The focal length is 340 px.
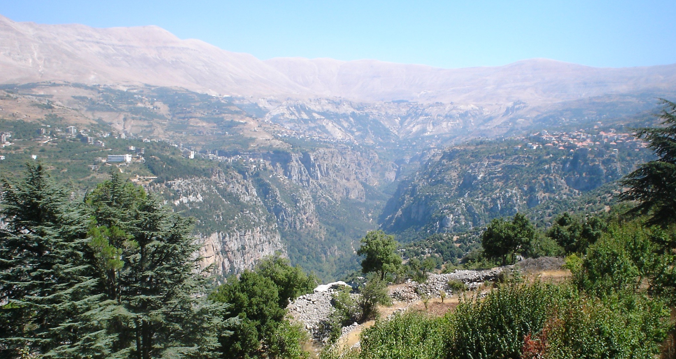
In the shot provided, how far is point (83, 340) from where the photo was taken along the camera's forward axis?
47.3ft

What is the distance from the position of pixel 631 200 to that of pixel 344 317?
60.1 ft

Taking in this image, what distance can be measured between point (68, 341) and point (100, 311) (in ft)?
5.19

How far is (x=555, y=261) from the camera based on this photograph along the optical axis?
27.8 meters

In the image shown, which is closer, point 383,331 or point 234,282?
point 383,331

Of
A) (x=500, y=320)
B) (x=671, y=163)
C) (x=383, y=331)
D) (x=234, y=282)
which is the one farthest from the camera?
(x=234, y=282)

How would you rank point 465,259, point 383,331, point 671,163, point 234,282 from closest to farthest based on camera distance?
point 383,331
point 671,163
point 234,282
point 465,259

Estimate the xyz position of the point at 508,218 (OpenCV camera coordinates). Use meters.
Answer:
(31.05, 7.06, 63.39)

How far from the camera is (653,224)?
1799cm

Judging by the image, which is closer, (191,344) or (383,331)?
(383,331)

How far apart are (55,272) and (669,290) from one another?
25058mm

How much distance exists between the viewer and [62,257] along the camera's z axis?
1511 centimetres

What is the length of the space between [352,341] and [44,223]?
16.5m

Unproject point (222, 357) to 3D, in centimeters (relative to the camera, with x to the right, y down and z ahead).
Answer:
(-709, 1090, 2113)

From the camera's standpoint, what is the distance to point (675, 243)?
17318 millimetres

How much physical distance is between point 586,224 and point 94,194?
150 ft

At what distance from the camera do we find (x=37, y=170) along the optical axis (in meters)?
15.8

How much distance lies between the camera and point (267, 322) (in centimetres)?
2128

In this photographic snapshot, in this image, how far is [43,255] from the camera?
14976 millimetres

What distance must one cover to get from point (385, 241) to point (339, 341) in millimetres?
13980

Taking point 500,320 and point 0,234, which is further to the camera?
point 0,234

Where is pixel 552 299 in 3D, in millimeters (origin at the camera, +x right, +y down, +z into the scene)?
(7037, 3922, 11487)

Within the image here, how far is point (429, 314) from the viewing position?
694 inches
